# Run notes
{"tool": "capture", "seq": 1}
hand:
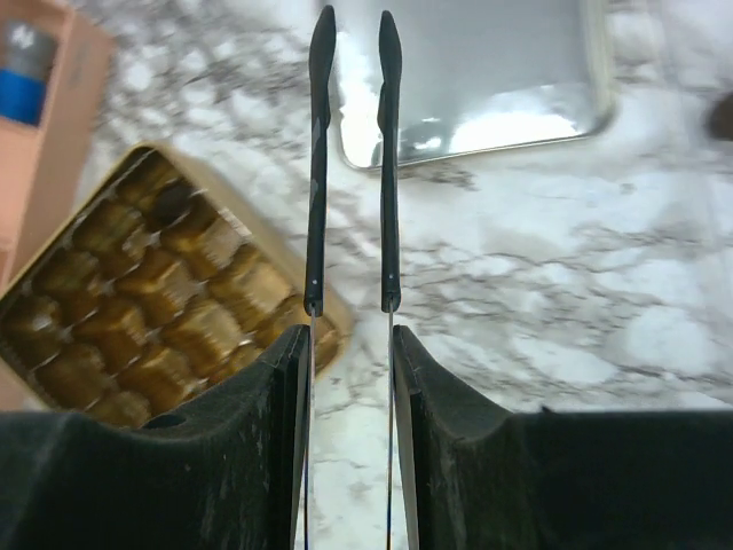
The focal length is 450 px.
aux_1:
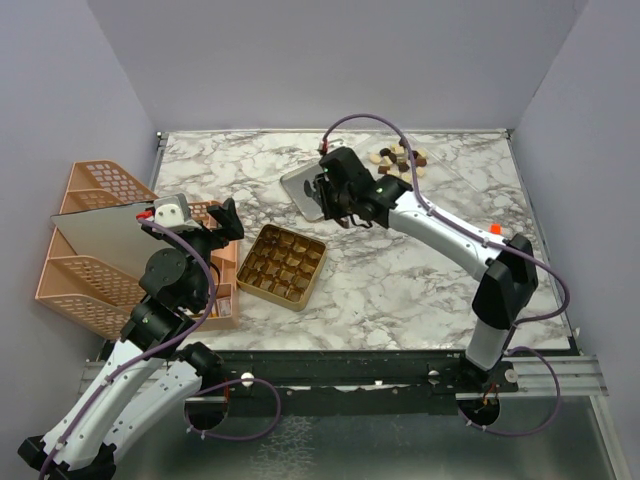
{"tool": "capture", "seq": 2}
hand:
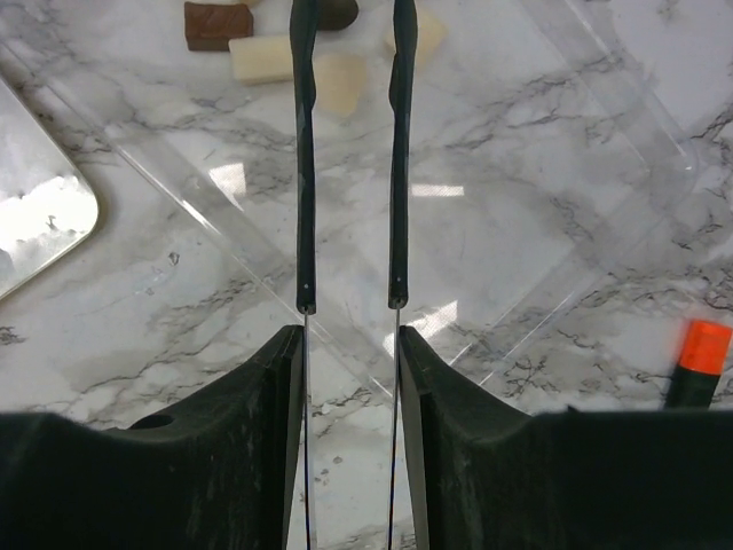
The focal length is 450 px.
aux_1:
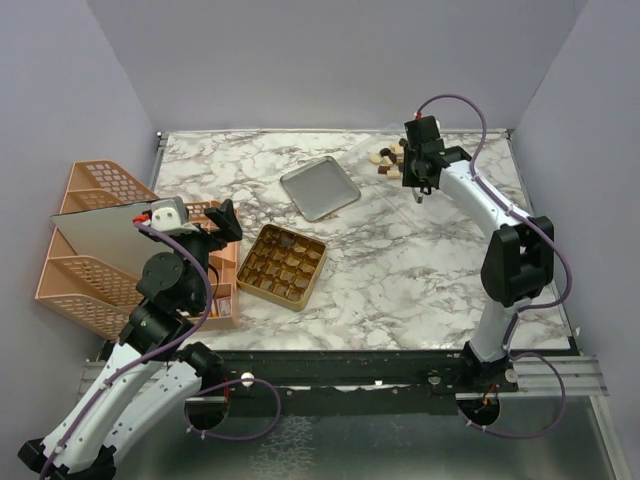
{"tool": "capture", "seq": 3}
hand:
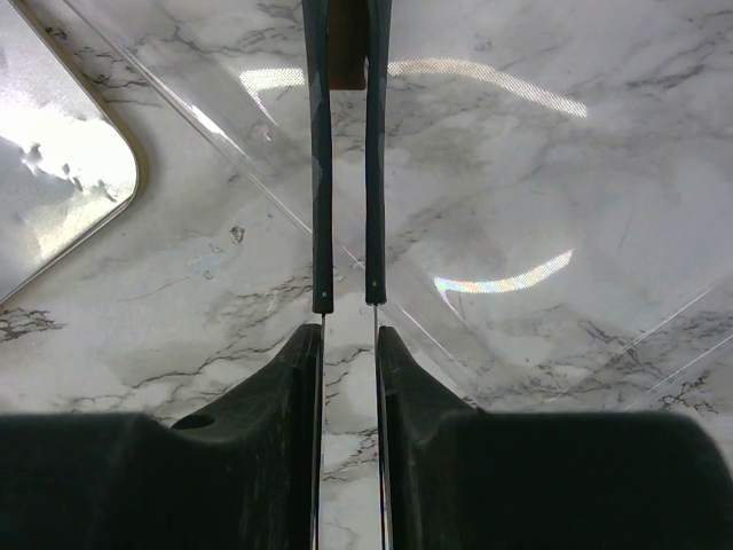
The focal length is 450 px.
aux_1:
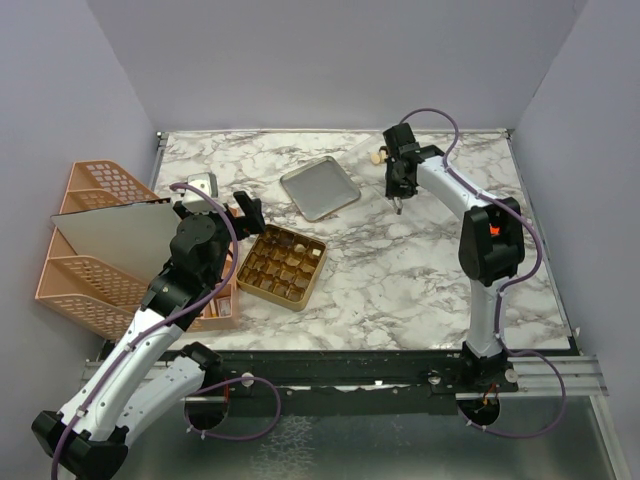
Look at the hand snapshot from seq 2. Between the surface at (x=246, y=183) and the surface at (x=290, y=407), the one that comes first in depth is the surface at (x=290, y=407).
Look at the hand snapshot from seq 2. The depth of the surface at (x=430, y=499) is 3 inches.
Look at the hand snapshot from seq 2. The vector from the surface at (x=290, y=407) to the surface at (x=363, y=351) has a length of 7 inches.
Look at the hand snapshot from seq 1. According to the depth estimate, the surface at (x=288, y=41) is 12 inches from the camera.
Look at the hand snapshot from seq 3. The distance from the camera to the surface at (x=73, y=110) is 7 inches.
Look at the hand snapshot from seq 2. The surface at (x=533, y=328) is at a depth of 12 inches.
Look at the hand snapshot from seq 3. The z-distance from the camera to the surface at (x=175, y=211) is 8 inches.
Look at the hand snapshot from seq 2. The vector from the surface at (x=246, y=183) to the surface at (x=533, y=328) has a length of 8 inches.
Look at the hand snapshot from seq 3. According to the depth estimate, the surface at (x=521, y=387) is 9 inches from the camera.
